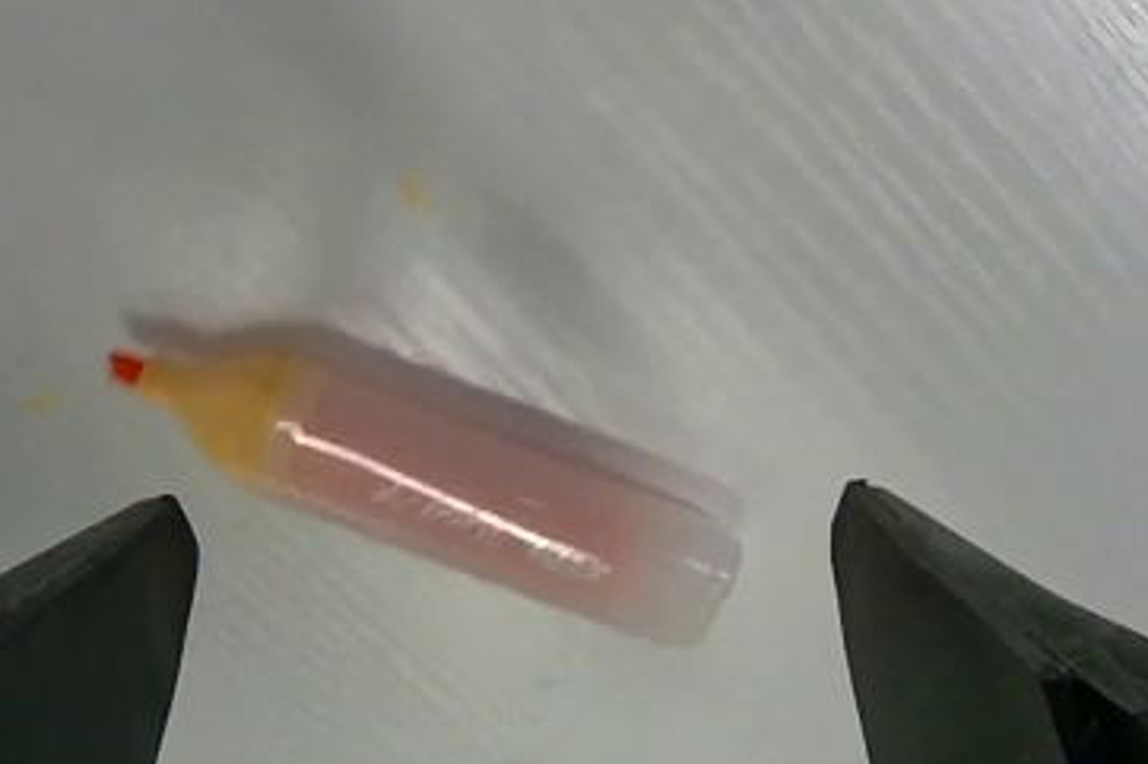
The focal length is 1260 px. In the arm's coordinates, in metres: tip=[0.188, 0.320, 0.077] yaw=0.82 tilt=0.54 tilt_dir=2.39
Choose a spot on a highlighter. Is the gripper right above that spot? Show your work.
Highlighter: at (455, 473)
Spot straight below the gripper: (521, 372)
Error right in the image ≈ -0.011 m
Error up in the image ≈ -0.017 m
Image right, in the arm's axes = (cos(yaw), sin(yaw)) = (cos(0.82), sin(0.82)) = (0.682, 0.731)
Image up, in the arm's axes = (-sin(yaw), cos(yaw)) = (-0.731, 0.682)
Move = error right · image right + error up · image up = -0.011 · (0.682, 0.731) + (-0.017) · (-0.731, 0.682) = (0.005, -0.020) m
Goal = tip + move = (0.188, 0.320) + (0.005, -0.020) = (0.193, 0.300) m
Distance to move = √(0.005² + (-0.020)²) = 0.021 m
Lined up (within 0.02 m)? 0.021 ≥ 0.02, so no
